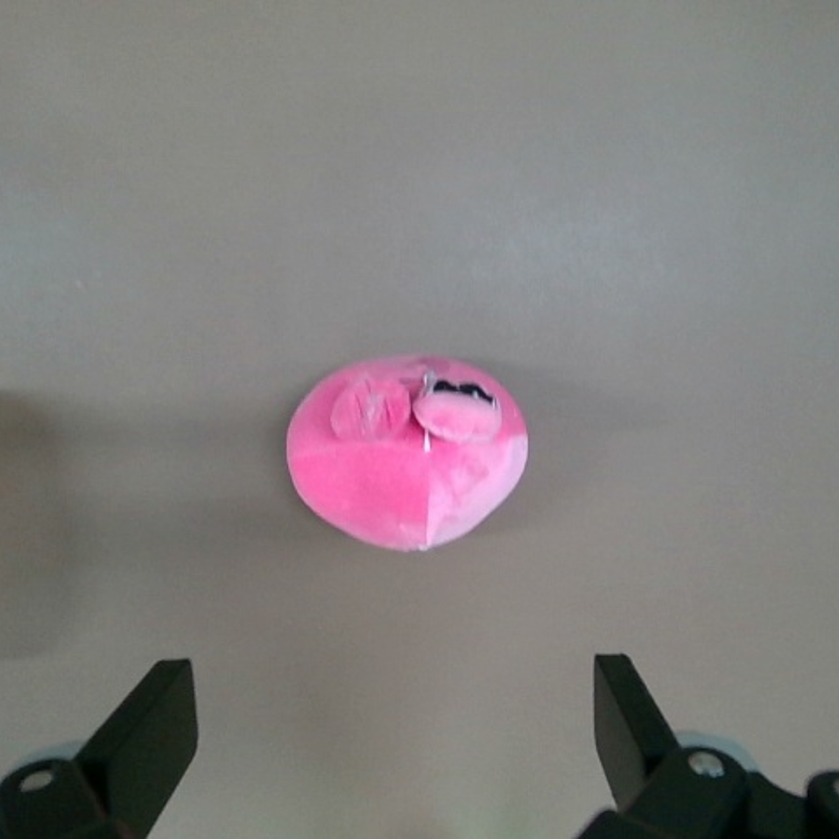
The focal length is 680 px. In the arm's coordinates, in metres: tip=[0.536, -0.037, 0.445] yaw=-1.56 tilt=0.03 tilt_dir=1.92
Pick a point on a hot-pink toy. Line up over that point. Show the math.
Hot-pink toy: at (408, 444)
Spot straight below the gripper: (434, 443)
Gap right in the picture ≈ -0.020 m
Gap up in the picture ≈ -0.001 m
Picture right, in the arm's axes = (cos(yaw), sin(yaw)) = (cos(-1.56), sin(-1.56)) = (0.011, -1.000)
Picture up, in the arm's axes = (-sin(yaw), cos(yaw)) = (1.000, 0.011)
Move = gap right * picture right + gap up * picture up = -0.020 * (0.011, -1.000) + (-0.001) * (1.000, 0.011) = (-0.001, 0.020) m
Goal = tip + move = (0.536, -0.037) + (-0.001, 0.020) = (0.535, -0.017) m
Distance to move = sqrt((-0.001)^2 + 0.020^2) = 0.02002 m
Lined up before moving (within 0.02 m)? 0.02002 >= 0.02, so no
